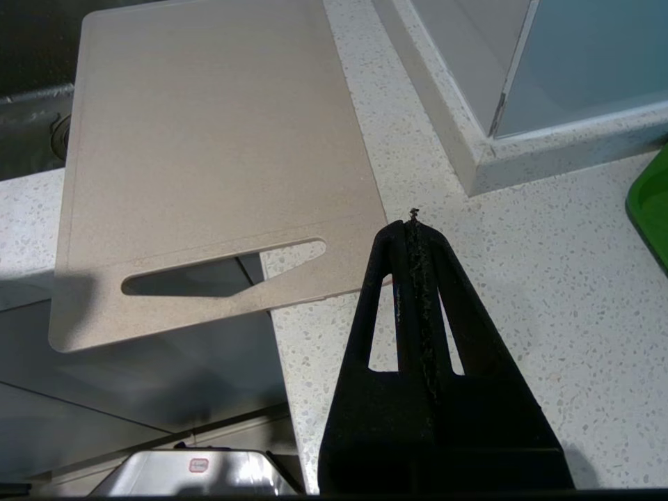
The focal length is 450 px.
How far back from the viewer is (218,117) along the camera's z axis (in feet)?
1.293

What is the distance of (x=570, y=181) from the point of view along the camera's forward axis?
33.5 cm

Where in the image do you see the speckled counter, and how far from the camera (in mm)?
[545,291], 292 mm

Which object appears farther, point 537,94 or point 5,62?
point 5,62

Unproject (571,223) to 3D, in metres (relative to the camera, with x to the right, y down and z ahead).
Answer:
(0.175, -0.020, 0.316)

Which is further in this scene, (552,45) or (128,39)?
(128,39)

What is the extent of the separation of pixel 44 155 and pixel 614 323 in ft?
2.549

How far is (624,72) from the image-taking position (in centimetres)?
27.8

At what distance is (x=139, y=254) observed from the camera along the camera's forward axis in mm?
337

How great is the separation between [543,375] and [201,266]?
0.244 m

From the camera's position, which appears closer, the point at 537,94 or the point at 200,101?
the point at 537,94

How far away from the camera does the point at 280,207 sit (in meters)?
0.346

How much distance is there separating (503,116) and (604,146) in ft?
0.303

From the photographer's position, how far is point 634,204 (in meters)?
0.310

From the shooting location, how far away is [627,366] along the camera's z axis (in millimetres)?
261

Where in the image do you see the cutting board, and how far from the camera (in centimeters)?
(211, 159), 37.3 centimeters

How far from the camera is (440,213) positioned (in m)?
0.331

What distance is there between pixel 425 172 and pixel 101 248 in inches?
9.88

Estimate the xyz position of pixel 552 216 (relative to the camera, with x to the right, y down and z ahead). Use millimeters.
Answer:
(163, -26, 321)
